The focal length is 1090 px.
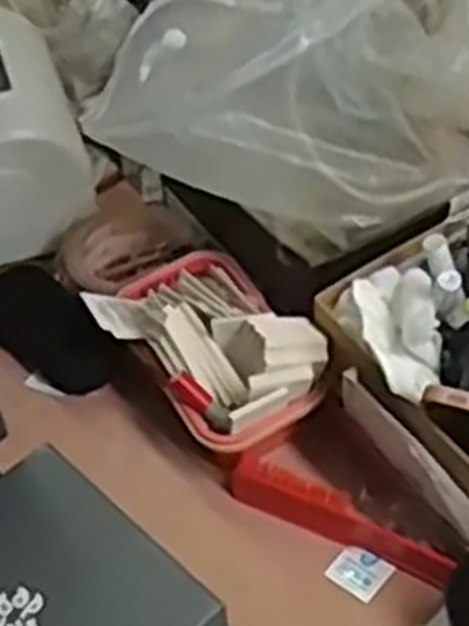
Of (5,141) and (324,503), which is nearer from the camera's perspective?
(324,503)

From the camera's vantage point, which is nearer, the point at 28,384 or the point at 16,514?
the point at 16,514

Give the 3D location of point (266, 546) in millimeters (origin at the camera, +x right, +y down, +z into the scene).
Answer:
(21, 158, 731)

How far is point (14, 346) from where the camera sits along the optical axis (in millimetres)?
835

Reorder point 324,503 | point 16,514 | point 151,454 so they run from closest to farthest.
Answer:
point 16,514 < point 324,503 < point 151,454

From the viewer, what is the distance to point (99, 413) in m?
0.815

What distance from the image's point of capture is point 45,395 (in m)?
0.825

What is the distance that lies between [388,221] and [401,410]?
150 mm

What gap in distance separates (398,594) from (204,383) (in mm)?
189

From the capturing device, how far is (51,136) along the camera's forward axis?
84.3 centimetres

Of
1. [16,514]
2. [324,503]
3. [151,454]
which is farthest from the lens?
[151,454]

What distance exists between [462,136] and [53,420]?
0.367 meters

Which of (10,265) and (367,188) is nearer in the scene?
(367,188)

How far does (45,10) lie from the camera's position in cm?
97.7

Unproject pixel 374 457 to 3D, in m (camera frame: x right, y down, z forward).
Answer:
(0.094, 0.097, 0.728)

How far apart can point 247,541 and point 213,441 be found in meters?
0.076

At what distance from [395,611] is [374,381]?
0.152 m

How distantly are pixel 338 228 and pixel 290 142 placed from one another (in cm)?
7.1

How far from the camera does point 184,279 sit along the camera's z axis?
78.4cm

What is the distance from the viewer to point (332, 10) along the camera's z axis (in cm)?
68.3

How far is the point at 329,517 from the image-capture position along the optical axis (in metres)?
0.720

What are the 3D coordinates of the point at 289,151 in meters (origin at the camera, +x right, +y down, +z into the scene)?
(0.036, -0.105, 0.720)

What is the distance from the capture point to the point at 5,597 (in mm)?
602
